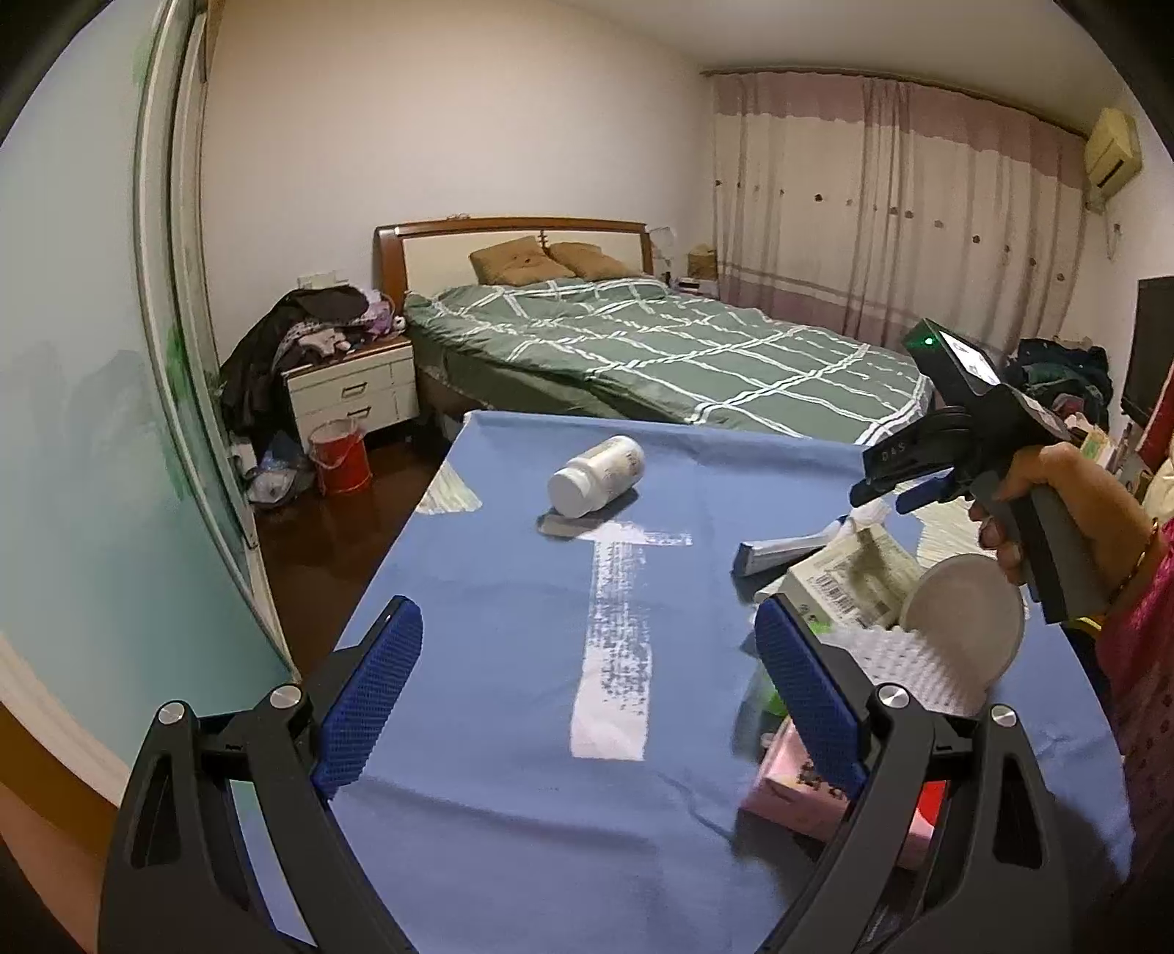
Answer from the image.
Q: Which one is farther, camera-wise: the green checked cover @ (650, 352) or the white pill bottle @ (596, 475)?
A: The green checked cover.
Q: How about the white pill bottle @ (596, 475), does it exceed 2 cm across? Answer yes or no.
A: Yes.
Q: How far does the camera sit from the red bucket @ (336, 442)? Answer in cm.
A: 157.1 cm.
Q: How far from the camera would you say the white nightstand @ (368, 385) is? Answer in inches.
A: 69.1 in.
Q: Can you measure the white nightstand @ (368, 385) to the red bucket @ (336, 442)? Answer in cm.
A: 32.0 cm.
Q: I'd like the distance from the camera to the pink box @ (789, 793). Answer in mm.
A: 146 mm.
